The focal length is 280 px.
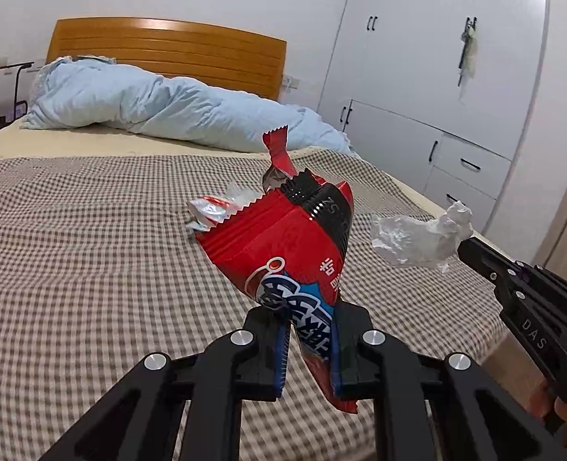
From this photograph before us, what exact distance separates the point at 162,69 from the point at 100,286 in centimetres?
179.9

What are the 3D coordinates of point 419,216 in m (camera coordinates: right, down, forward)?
(0.395, -0.036, 0.757)

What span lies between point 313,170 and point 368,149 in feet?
3.466

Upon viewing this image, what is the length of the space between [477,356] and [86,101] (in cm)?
137.6

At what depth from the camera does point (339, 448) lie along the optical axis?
208 millimetres

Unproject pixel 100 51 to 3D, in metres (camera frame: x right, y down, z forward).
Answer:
(-1.247, -1.137, 1.297)

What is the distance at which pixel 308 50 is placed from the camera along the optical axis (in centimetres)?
197.3

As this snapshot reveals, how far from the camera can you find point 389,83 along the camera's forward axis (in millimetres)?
1566

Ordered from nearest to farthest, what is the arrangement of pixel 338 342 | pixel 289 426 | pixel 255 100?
pixel 338 342 < pixel 289 426 < pixel 255 100

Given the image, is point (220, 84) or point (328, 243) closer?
point (328, 243)

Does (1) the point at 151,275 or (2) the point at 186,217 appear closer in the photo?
(1) the point at 151,275

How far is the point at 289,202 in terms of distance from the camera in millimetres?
96

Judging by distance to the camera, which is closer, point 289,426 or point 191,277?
point 289,426

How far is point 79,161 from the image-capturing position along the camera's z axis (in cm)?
63.8

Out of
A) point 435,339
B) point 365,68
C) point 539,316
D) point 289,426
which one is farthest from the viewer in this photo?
point 365,68

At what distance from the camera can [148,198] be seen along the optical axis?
0.548 metres

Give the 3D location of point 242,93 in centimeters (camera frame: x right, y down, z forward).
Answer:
(-17.7, -55.5, 105.1)

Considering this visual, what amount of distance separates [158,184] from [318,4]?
2.159 m

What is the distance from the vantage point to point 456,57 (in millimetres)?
1090

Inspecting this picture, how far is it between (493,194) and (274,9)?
1970mm

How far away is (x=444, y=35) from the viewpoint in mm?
1119

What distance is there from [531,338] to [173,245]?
0.452m

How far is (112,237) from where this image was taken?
1.332 ft
